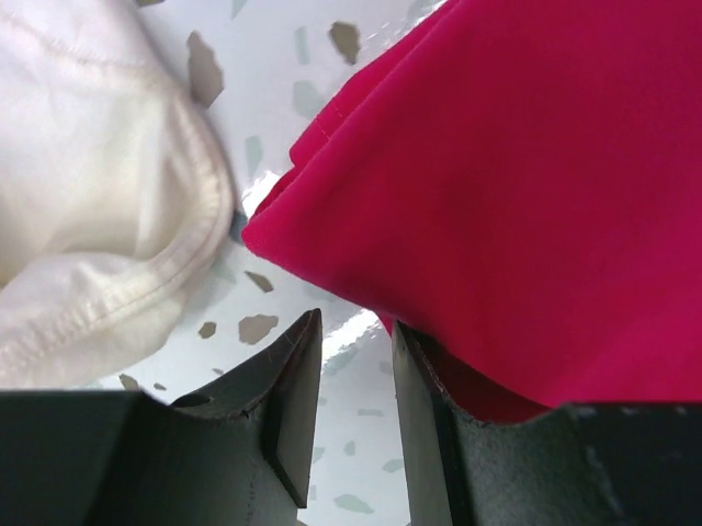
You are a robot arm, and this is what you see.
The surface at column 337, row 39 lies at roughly 13 centimetres from the camera.
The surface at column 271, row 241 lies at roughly 12 centimetres from the camera.
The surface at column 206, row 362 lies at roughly 19 centimetres from the camera.
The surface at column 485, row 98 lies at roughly 12 centimetres from the camera.
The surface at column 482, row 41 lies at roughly 12 centimetres from the camera.
